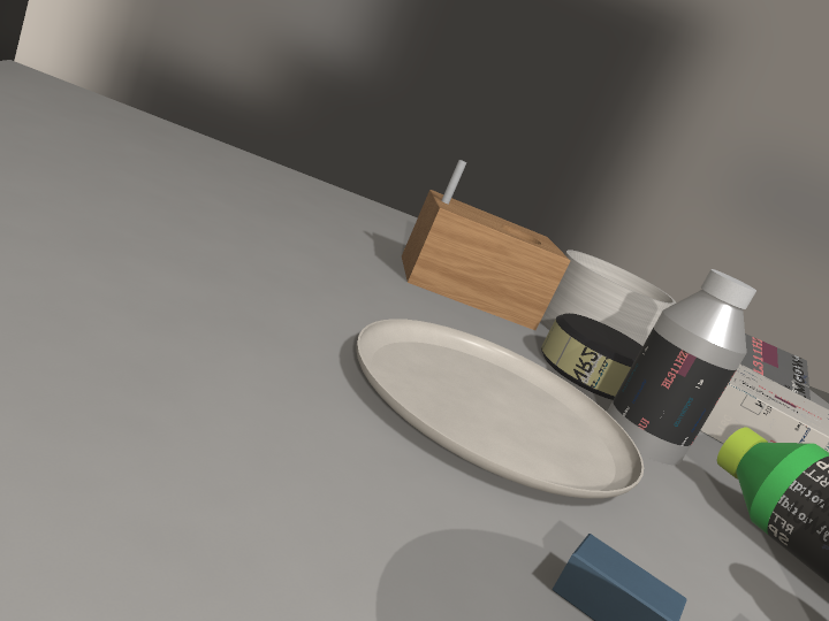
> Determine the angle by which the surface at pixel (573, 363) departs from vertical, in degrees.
~0°.
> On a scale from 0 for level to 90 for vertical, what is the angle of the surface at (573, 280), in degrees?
~90°.
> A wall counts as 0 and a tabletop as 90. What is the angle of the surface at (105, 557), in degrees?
~90°.
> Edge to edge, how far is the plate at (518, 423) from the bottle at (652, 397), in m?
~0.011 meters.
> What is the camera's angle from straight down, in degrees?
~73°.
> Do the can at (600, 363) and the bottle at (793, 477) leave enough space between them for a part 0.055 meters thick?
Yes.
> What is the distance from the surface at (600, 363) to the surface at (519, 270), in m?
~0.122 meters.
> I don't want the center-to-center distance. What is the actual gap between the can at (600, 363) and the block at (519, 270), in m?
~0.033 meters.
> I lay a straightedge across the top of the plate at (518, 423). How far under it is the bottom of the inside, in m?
~0.010 meters.
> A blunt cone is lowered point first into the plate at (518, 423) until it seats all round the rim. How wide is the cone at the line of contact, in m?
~0.177 meters.
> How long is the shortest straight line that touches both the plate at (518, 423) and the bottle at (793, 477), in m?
~0.056 meters.
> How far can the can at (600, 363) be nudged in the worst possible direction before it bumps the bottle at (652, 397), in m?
~0.024 meters.
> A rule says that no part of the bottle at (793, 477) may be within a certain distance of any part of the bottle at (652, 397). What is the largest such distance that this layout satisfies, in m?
~0.021 meters.
